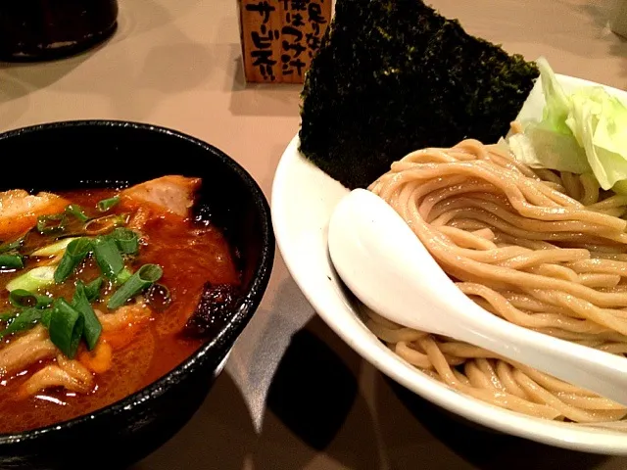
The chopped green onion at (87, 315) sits 334 mm from the camera.
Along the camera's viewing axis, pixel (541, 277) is 353 mm out.
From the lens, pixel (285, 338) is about 405 mm away.
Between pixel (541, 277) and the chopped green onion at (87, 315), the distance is 185 mm.
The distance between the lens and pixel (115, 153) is 409 mm.
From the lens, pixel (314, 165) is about 407 mm away.
